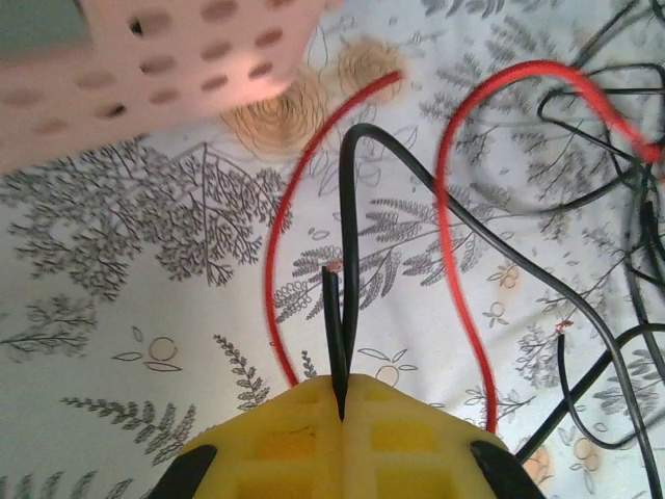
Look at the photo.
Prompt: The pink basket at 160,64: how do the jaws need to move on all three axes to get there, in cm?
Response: Left by 4.4 centimeters, up by 7.0 centimeters, forward by 3.6 centimeters

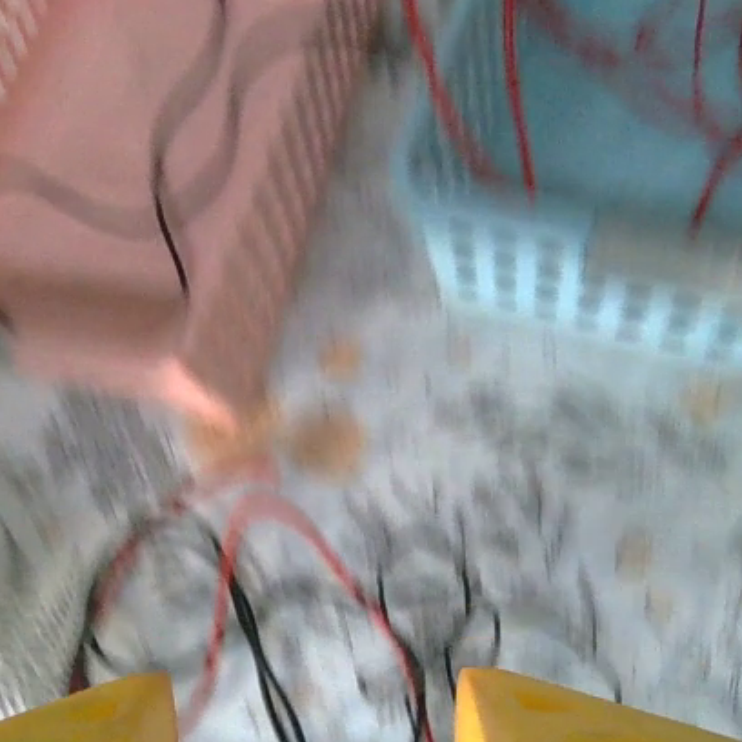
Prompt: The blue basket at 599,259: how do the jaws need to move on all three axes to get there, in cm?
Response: Right by 8.1 centimeters, up by 3.3 centimeters, forward by 12.8 centimeters

